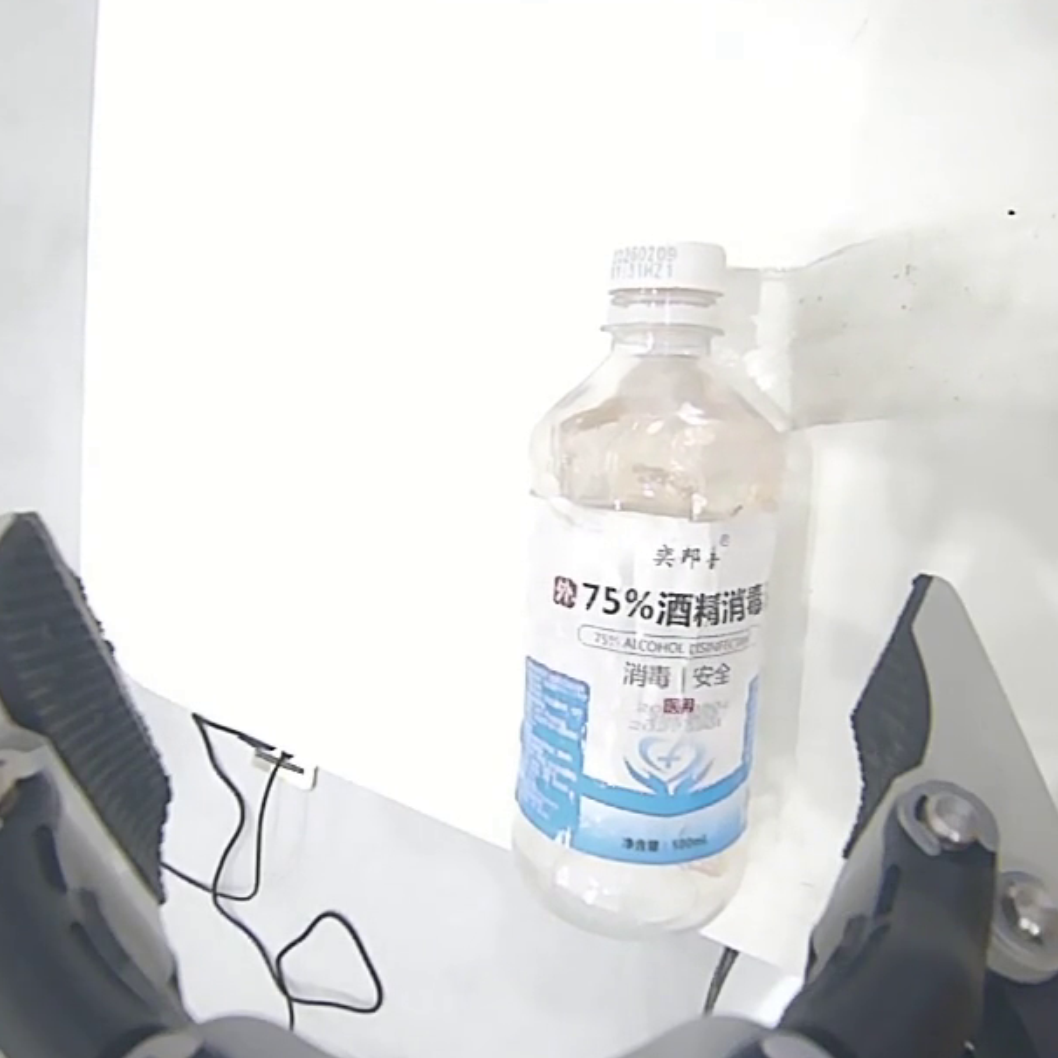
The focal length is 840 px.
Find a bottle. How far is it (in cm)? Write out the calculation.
Location: (655, 467)
Endpoints: (632, 932), (667, 245)
Size in pixels = √((667 − 632)² + (932 − 245)²) = 688 px
Actual size ≈ 17.3 cm
Depth = focal length × actual size / size in pixels = 840 × 17.3 / 688 = 21.1 cm
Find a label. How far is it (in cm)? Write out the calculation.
Location: (648, 613)
Endpoints: (635, 862), (653, 515)
Size in pixels = √((653 − 635)² + (862 − 515)²) = 347 px
Actual size ≈ 8.9 cm
Depth = focal length × actual size / size in pixels = 840 × 8.9 / 347 = 21.5 cm
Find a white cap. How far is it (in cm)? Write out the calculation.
Location: (680, 262)
Endpoints: (612, 264), (725, 270)
Size in pixels = √((725 − 612)² + (270 − 264)²) = 113 px
Actual size ≈ 2.7 cm
Depth = focal length × actual size / size in pixels = 840 × 2.7 / 113 = 20.1 cm
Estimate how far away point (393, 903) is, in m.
1.137
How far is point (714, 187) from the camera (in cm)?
23.2
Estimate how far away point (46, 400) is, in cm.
120.7
